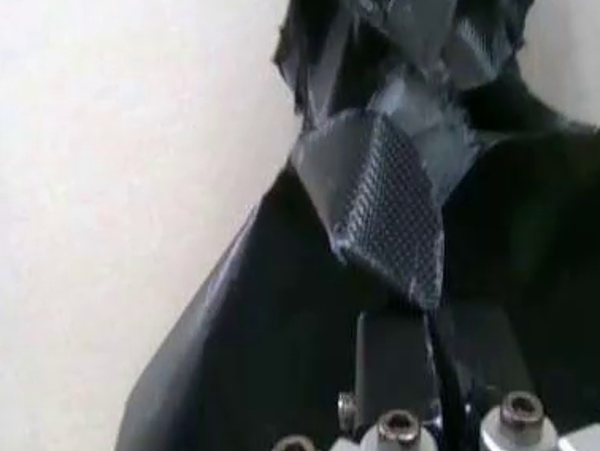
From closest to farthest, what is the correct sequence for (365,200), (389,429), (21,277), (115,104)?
(389,429), (365,200), (115,104), (21,277)

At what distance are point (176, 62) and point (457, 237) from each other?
0.138m

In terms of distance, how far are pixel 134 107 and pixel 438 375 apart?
0.177 metres

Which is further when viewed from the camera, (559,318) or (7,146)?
(7,146)

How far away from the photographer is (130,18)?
0.751 feet

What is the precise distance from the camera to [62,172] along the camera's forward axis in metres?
0.264

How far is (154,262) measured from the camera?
0.800 feet

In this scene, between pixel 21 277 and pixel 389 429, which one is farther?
pixel 21 277

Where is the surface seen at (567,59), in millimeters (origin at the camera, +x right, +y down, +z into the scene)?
(81, -38, 150)

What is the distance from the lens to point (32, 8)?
256mm

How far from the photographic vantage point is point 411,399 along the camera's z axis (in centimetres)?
9.1

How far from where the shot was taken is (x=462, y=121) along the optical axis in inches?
4.92

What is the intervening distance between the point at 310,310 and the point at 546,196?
6.9 cm

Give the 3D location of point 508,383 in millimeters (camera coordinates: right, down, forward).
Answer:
(39, 22, 91)

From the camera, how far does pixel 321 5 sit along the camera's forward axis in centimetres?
13.8

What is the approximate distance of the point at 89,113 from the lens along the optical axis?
24.9 cm

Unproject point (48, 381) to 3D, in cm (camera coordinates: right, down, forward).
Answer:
(-13.6, 6.5, 29.6)

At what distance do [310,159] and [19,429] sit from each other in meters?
0.273

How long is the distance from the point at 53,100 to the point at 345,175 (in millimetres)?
193

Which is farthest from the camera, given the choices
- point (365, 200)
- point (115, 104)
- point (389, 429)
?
point (115, 104)

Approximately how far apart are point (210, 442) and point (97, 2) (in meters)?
0.152

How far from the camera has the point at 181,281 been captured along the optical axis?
9.37 inches

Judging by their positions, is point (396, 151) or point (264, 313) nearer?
point (396, 151)
